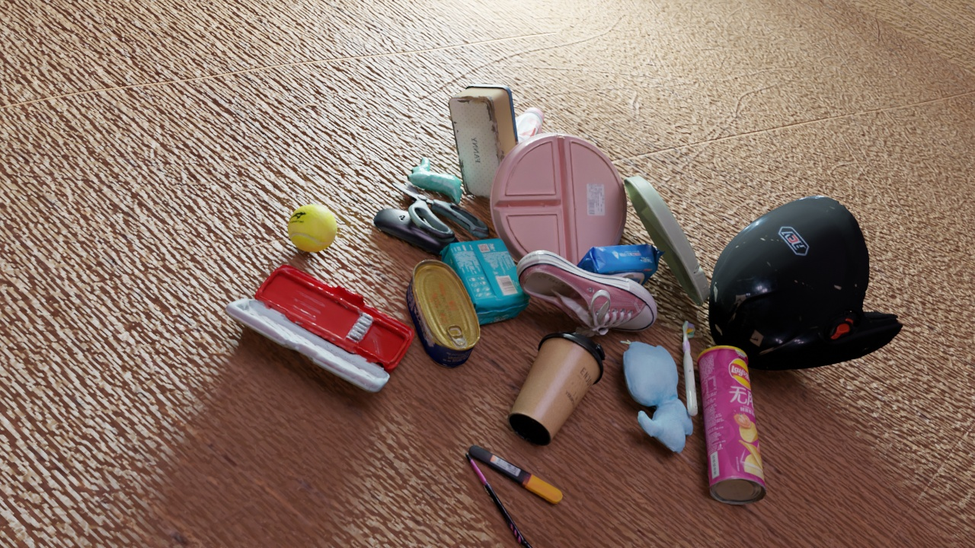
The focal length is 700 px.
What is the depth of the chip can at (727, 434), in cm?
95.3
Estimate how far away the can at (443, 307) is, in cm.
93.3
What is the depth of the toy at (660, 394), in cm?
96.1
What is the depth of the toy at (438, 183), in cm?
111.7
